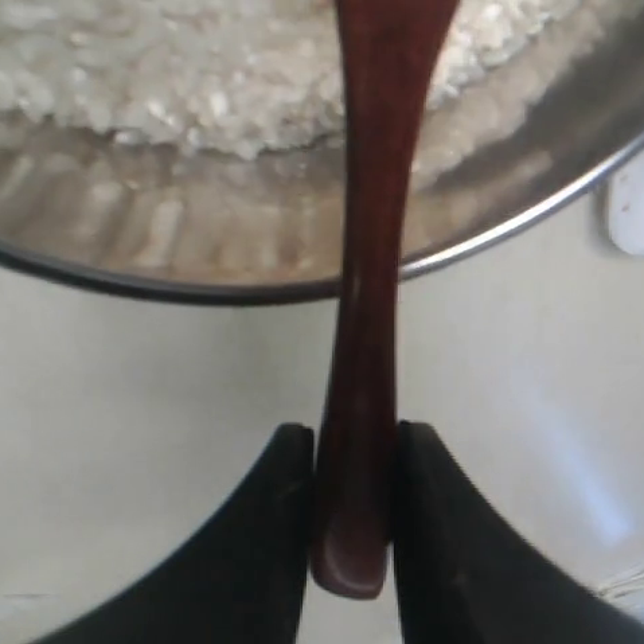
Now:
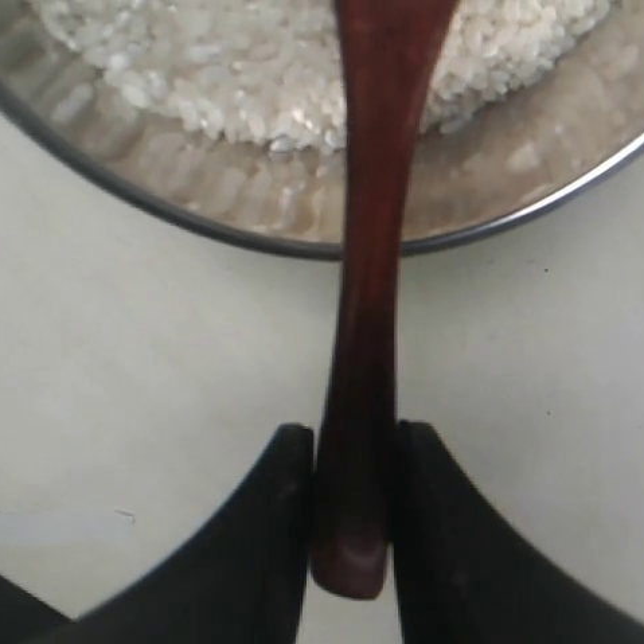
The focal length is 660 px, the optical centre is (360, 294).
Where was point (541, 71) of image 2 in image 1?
[444, 98]
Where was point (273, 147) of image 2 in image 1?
[119, 138]
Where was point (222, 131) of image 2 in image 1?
[50, 114]
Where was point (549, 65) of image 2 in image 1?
[453, 92]
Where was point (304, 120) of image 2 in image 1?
[164, 115]
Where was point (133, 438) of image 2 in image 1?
out of view
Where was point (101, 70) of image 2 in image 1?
out of view
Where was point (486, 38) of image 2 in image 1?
hidden
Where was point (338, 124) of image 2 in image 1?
[206, 124]
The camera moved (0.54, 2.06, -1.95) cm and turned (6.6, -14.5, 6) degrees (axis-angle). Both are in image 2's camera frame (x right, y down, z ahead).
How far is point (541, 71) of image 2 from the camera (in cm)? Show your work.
Match in image 1: (444, 98)
Lens distortion: small
Without the rotation = (444, 98) rotated by (-6.6, 14.5, -6) degrees = (600, 152)
Disparity in y = 152 - 71 = 81 px
Pixels from centre = 152 - 294 = -142 px
Depth = (focal length · move down - pixels from centre · move ahead) / disparity = (660 · 2.06 - (-142) · (-1.95)) / 81 = (1359.6 - 276.9) / 81 = 1082.7 / 81 = 13.4 cm
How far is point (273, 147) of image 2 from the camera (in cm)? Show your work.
Match in image 1: (119, 138)
Lens distortion: small
Without the rotation = (119, 138) rotated by (-6.6, 14.5, -6) degrees = (288, 239)
Disparity in y = 239 - 147 = 92 px
Pixels from centre = 239 - 294 = -55 px
Depth = (focal length · move down - pixels from centre · move ahead) / disparity = (660 · 2.06 - (-55) · (-1.95)) / 92 = (1359.6 - 107.25) / 92 = 1252.35 / 92 = 13.6 cm
